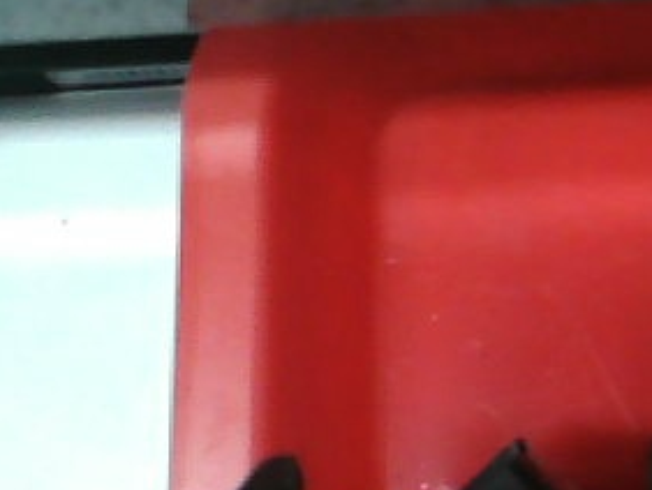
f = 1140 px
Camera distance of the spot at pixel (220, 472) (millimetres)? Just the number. 158
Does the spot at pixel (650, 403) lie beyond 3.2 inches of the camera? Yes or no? Yes
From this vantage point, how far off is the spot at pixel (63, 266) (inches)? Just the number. 8.0
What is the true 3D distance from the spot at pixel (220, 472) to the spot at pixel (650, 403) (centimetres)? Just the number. 6.7
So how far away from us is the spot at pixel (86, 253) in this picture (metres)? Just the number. 0.202
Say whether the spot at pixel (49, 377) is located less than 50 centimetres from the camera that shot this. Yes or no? Yes
